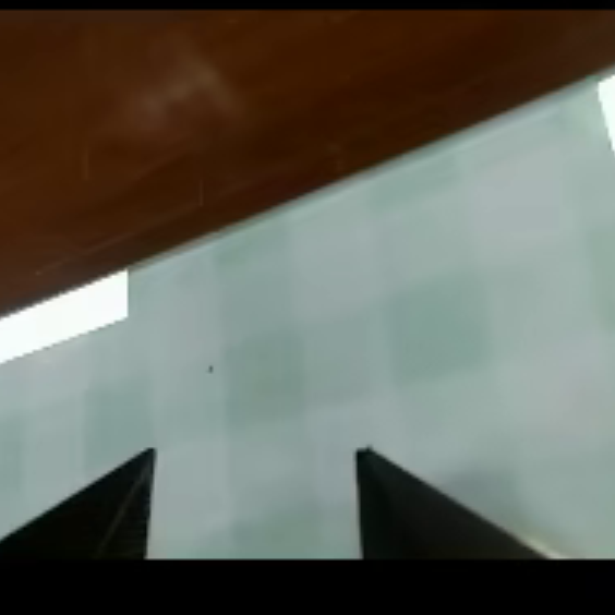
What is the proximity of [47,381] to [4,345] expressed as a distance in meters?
0.040

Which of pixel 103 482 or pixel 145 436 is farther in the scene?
pixel 145 436

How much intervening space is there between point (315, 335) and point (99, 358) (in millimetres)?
113

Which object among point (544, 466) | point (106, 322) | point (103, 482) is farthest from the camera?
point (106, 322)

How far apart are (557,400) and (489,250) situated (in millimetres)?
62

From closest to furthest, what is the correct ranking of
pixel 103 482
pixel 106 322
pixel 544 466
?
pixel 103 482 → pixel 544 466 → pixel 106 322

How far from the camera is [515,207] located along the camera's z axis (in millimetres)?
293

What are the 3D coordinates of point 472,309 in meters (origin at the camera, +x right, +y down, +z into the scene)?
(0.062, 0.001, 0.290)

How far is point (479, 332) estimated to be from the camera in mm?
286

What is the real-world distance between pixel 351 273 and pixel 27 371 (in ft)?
0.584

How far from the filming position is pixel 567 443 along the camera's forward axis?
0.263 metres

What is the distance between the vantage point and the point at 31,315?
38.5 cm

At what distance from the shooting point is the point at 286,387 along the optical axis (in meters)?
0.312

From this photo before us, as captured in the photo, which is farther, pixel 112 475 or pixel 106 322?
pixel 106 322

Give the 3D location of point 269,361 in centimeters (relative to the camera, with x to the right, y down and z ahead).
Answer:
(-1.6, 2.3, 31.9)

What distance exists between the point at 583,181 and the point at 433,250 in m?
0.059

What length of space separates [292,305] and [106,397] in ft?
0.336

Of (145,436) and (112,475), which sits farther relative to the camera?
(145,436)

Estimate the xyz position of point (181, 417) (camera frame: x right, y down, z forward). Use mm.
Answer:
(-56, 49, 328)

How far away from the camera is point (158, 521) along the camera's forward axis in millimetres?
315

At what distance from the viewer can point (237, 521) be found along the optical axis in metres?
0.302

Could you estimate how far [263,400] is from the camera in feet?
1.031

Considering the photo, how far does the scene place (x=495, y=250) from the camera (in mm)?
292
